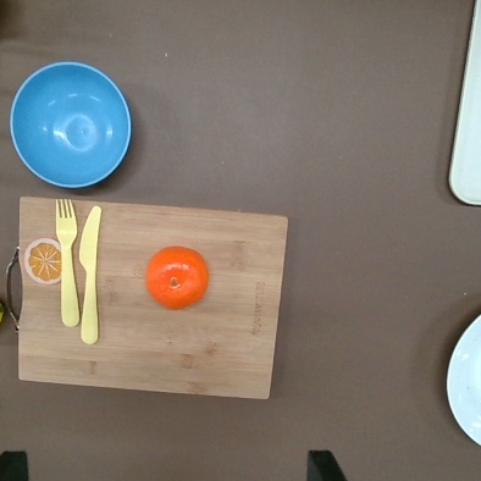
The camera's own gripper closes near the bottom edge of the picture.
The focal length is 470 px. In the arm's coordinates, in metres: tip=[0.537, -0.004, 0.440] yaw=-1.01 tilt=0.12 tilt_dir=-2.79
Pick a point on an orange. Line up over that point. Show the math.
Orange: pixel (177, 271)
Spot straight below the gripper: (198, 268)
Offset right in the picture ≈ -0.023 m
Offset up in the picture ≈ -0.003 m
Picture right, in the arm's axes = (cos(yaw), sin(yaw)) = (cos(-1.01), sin(-1.01)) = (0.532, -0.847)
Picture up, in the arm's axes = (-sin(yaw), cos(yaw)) = (0.847, 0.532)
Move = offset right × picture right + offset up × picture up = -0.023 × (0.532, -0.847) + (-0.003) × (0.847, 0.532) = (-0.015, 0.018) m
New position = tip + move = (0.537, -0.004) + (-0.015, 0.018) = (0.522, 0.014) m
Distance to move = √((-0.015)² + 0.018²) = 0.023 m
Lined up to begin with (within 0.02 m)? 0.023 ≥ 0.02, so no
